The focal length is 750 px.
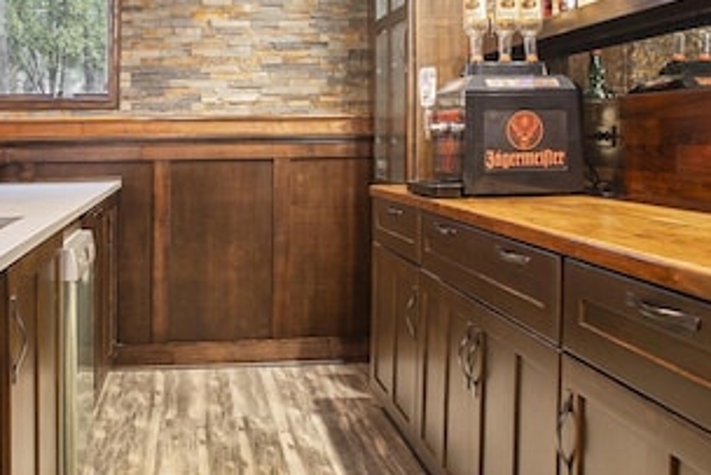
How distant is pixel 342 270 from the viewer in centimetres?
401

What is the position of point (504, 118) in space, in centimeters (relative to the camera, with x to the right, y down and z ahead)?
(46, -39, 244)

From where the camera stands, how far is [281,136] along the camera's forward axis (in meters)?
3.84

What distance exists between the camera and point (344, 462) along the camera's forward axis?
2737 mm

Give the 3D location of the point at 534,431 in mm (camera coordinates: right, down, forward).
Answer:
(369, 407, 1760)

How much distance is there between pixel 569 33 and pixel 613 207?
2.33 feet

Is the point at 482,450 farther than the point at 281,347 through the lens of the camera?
No

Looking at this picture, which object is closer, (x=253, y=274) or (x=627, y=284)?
(x=627, y=284)

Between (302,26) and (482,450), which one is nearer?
(482,450)

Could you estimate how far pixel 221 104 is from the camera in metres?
3.97

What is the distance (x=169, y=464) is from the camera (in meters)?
2.63

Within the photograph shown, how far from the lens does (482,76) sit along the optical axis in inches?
98.6

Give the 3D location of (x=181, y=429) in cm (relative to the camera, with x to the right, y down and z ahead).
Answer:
(-69, 74, 296)

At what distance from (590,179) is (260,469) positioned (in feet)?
4.87

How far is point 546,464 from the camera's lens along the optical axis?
5.62 ft

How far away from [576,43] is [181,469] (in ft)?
6.61

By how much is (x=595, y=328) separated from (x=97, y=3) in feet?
11.2

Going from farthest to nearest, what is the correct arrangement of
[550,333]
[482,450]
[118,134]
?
[118,134] → [482,450] → [550,333]

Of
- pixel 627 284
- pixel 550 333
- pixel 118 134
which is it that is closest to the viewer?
pixel 627 284

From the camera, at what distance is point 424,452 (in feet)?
8.40

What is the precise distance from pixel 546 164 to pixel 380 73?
1.49 m

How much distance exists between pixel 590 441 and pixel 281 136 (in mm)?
2594

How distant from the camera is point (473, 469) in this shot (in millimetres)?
2114
